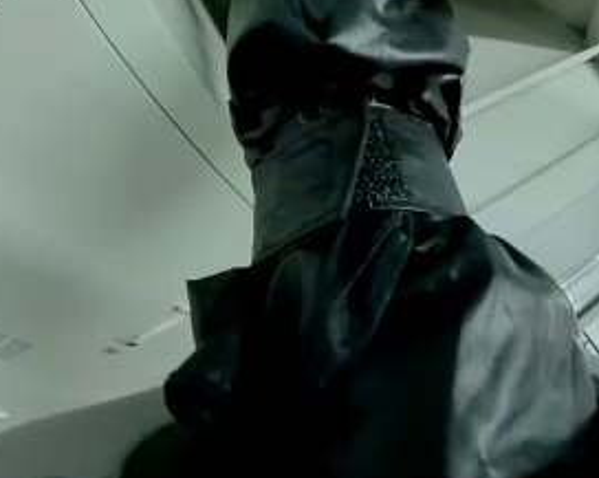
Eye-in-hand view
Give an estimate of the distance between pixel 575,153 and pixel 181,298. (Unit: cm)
It's about 45.5 cm.
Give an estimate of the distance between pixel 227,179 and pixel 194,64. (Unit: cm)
It's about 9.6 cm.
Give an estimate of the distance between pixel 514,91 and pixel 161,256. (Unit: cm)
It's about 38.5 cm.
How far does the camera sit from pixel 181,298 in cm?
That's 38.5 cm.
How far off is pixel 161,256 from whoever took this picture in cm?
Its depth is about 31.8 cm.
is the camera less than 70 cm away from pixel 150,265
Yes.
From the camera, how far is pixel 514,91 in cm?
The camera is 27.1 cm from pixel 514,91.
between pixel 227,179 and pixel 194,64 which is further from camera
Pixel 227,179 is deeper.
